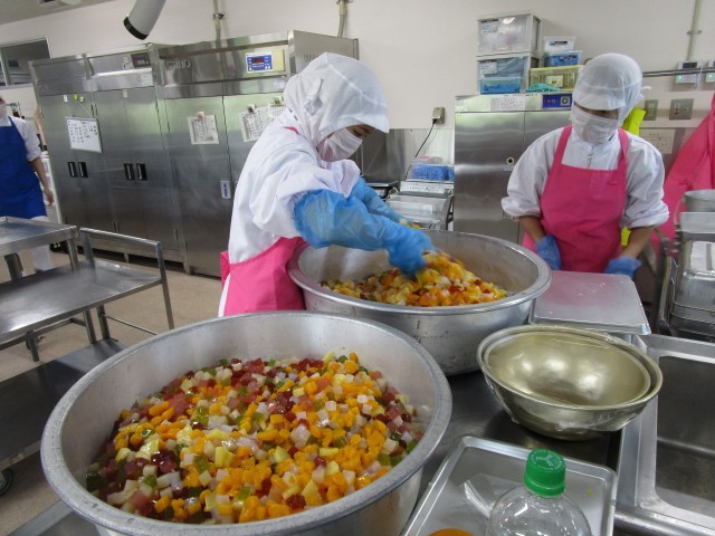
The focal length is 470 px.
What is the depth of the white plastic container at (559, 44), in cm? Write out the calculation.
Opposite edges: (543, 44), (575, 43)
Real size: about 21.7 cm
Apparent size = sqrt((575 - 543)^2 + (44 - 43)^2) = 32 px
Distance = focal length * real size / apparent size = 470 * 21.7 / 32 = 318.7 cm
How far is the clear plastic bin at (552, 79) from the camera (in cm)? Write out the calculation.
Opposite edges: (529, 80), (577, 77)
Real size: about 32.9 cm
Apparent size = sqrt((577 - 529)^2 + (80 - 77)^2) = 48 px
Distance = focal length * real size / apparent size = 470 * 32.9 / 48 = 322.1 cm
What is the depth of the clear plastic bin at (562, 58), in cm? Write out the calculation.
Opposite edges: (543, 60), (581, 58)
Real size: about 26.1 cm
Apparent size = sqrt((581 - 543)^2 + (60 - 58)^2) = 38 px
Distance = focal length * real size / apparent size = 470 * 26.1 / 38 = 322.8 cm
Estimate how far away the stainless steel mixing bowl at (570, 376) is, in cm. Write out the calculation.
Opposite edges: (476, 358), (662, 385)
Real size: about 38.1 cm
Apparent size = sqrt((662 - 476)^2 + (385 - 358)^2) = 188 px
Distance = focal length * real size / apparent size = 470 * 38.1 / 188 = 95.2 cm
